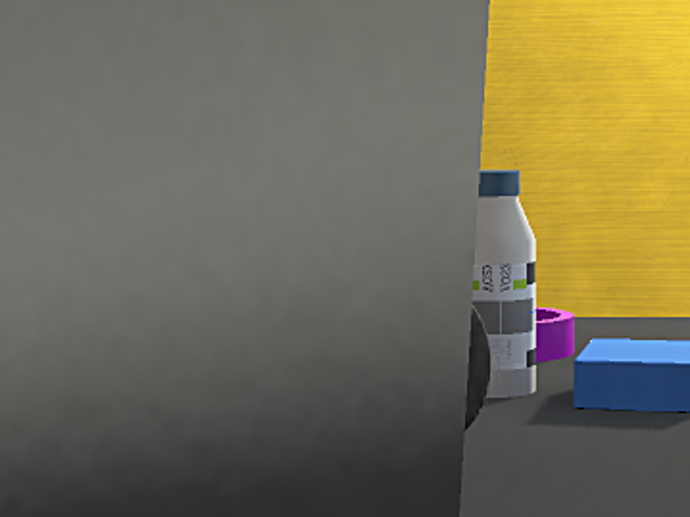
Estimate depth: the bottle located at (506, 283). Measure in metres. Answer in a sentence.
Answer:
From the viewpoint of this photo, the bottle located at (506, 283) is 0.918 m away.
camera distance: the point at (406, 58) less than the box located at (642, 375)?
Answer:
yes
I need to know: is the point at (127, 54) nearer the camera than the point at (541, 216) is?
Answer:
yes
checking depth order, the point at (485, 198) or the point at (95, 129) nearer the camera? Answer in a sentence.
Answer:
Comparing the point at (485, 198) and the point at (95, 129), the smaller distance from the camera belongs to the point at (95, 129).
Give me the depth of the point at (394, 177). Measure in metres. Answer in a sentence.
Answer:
The estimated depth of the point at (394, 177) from the camera is 0.361 m.
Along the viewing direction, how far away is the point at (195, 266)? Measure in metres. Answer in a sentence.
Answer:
The point at (195, 266) is at a depth of 0.365 m.
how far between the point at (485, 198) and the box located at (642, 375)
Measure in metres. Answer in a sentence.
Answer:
The Euclidean distance from the point at (485, 198) to the box located at (642, 375) measures 0.128 m.
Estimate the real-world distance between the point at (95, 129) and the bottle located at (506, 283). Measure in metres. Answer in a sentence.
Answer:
The vector from the point at (95, 129) to the bottle located at (506, 283) has a length of 0.586 m.
